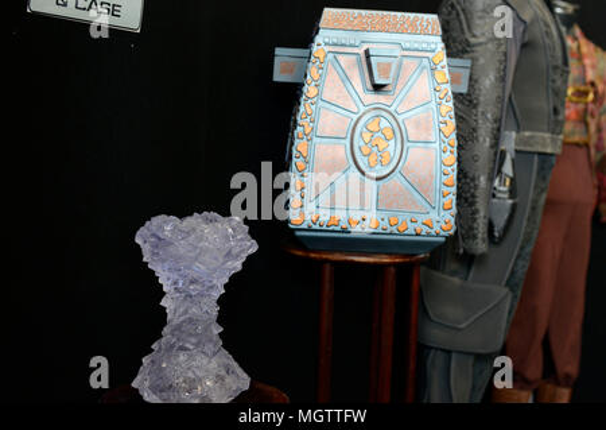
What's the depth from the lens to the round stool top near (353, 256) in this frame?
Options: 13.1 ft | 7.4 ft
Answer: 7.4 ft
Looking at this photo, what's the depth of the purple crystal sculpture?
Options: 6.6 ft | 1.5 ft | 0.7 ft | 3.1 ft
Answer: 6.6 ft
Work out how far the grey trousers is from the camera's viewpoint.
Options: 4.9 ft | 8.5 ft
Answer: 8.5 ft
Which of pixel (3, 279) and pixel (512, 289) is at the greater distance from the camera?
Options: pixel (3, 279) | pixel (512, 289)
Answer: pixel (512, 289)
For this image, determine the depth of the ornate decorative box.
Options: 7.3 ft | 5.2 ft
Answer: 7.3 ft
